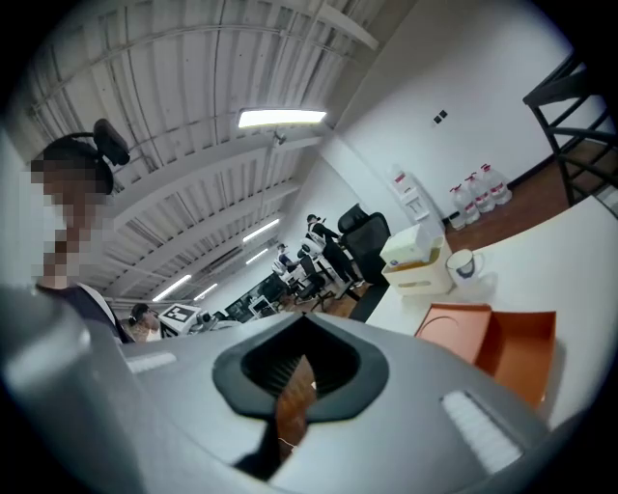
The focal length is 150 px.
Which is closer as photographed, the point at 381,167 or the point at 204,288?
the point at 381,167

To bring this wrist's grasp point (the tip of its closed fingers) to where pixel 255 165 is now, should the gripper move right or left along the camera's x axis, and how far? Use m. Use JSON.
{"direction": "left", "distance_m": 0.969}

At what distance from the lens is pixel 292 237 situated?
4722 millimetres

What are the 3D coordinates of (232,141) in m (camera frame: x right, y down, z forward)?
(-1.058, -1.426, 1.661)

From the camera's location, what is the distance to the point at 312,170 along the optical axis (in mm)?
3274

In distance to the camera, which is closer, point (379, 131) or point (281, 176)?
point (379, 131)

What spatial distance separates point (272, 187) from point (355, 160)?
206.5 cm

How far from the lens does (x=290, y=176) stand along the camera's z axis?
11.657ft

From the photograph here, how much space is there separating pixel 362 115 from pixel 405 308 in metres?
2.847

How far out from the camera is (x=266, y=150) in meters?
1.955

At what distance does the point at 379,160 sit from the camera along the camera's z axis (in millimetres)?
2159

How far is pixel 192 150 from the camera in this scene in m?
1.401

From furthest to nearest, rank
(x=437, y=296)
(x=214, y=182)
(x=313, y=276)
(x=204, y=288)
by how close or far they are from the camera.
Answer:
(x=204, y=288) > (x=313, y=276) > (x=214, y=182) > (x=437, y=296)

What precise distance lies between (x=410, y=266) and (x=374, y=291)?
94.8 centimetres

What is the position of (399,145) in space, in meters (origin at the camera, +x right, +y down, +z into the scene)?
(1.441, -1.541, 1.813)

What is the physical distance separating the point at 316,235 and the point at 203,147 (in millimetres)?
2173

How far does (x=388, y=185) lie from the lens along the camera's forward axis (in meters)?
2.211

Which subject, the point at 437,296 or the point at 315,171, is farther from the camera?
the point at 315,171

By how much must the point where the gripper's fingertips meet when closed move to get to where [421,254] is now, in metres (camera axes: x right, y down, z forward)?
(0.318, -0.022, 0.232)

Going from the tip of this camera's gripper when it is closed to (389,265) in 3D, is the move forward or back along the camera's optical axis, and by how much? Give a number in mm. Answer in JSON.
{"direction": "forward", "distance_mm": 346}

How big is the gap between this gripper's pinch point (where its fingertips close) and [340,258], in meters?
2.578

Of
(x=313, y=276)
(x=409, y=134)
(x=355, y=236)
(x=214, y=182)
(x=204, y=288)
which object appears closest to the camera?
(x=355, y=236)

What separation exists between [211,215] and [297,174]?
2301 mm

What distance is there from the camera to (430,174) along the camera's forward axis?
1720 millimetres

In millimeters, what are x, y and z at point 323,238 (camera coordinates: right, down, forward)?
(267, -72, 2534)

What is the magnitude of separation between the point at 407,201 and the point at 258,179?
9.414ft

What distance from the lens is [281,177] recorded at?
3309 mm
